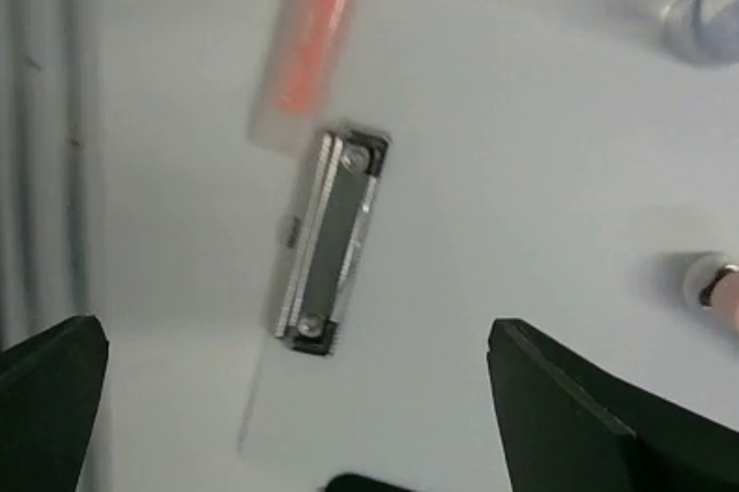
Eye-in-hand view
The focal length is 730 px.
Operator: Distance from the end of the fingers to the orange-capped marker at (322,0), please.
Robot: ~17.4 centimeters
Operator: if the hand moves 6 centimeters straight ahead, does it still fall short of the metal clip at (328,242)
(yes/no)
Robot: yes
